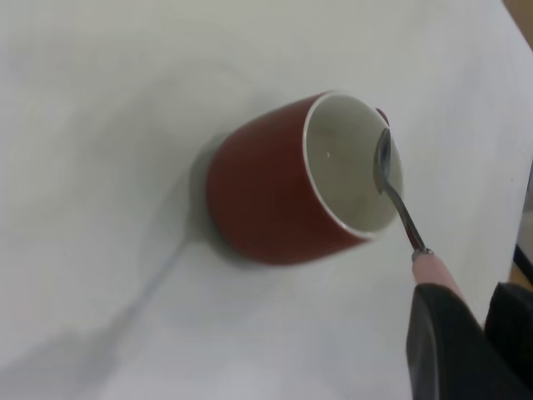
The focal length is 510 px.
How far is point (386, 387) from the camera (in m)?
0.386
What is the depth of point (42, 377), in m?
0.238
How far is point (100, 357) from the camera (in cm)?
25.6
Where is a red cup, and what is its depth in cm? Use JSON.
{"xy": [293, 196], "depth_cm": 25.5}
